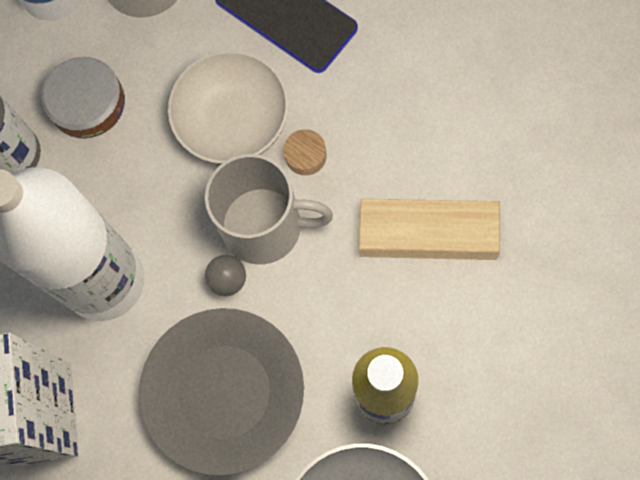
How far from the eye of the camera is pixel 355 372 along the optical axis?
0.93m

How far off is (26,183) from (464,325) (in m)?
0.47

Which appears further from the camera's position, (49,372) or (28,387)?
(49,372)

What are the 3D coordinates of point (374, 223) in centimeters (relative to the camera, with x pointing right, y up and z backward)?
(5.5, 1.7, -104.9)

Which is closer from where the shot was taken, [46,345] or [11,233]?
[11,233]

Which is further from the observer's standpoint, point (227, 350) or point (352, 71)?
point (352, 71)

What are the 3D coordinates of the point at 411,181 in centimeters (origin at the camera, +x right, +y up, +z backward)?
(9.7, 6.2, -109.4)

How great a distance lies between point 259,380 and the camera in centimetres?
104.4

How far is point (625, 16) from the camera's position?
113.0cm

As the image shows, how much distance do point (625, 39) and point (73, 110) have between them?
0.60 m

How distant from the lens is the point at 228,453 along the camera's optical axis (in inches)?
40.11

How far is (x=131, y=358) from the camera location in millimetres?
1061

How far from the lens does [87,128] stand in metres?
1.10

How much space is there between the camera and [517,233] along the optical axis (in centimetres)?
107.3

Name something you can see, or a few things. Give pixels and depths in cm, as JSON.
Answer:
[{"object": "cylinder", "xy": [305, 152], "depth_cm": 108.8}, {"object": "bowl", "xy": [228, 106], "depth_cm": 112.5}]

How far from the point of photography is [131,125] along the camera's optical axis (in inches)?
44.48

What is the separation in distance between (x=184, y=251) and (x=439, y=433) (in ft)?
1.06

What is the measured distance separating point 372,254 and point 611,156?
10.83 inches
